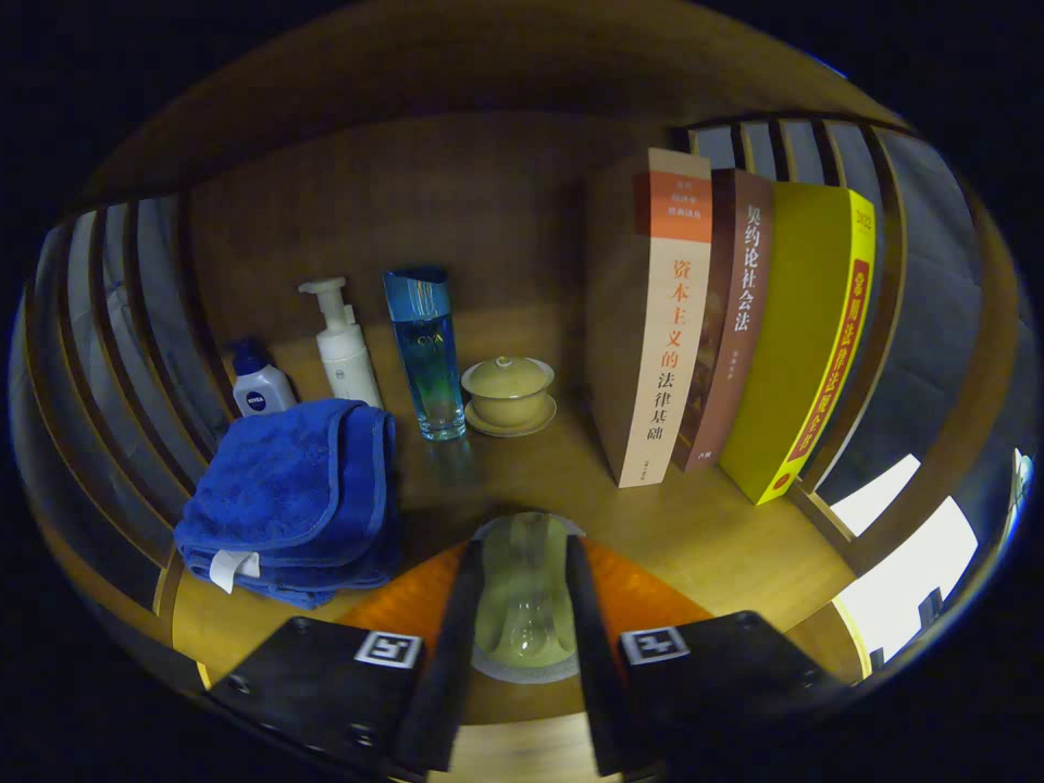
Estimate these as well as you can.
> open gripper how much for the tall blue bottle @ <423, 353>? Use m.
0.048
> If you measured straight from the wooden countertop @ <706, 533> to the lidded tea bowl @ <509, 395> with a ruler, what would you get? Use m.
0.201
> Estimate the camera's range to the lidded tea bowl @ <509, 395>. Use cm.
29.4
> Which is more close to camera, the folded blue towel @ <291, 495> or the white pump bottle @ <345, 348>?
folded blue towel
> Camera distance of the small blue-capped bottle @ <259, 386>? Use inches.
11.1
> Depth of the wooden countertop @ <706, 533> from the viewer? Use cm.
21.9
